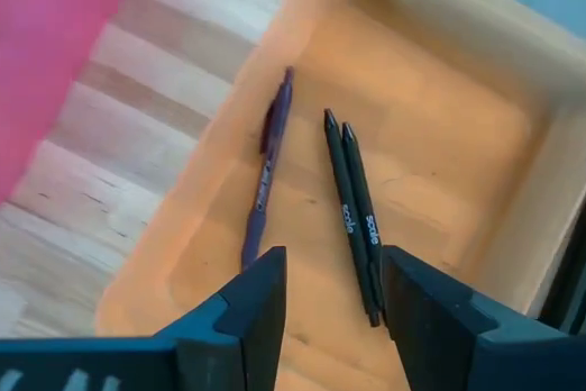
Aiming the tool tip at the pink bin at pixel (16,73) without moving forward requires 8 inches left and 2 inches up.
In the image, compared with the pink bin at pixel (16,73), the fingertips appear lower.
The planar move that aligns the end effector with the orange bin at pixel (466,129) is 4 inches right and 0 inches up.
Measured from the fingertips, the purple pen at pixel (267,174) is 5 inches away.
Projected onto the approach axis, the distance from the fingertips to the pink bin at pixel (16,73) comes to 6 inches.
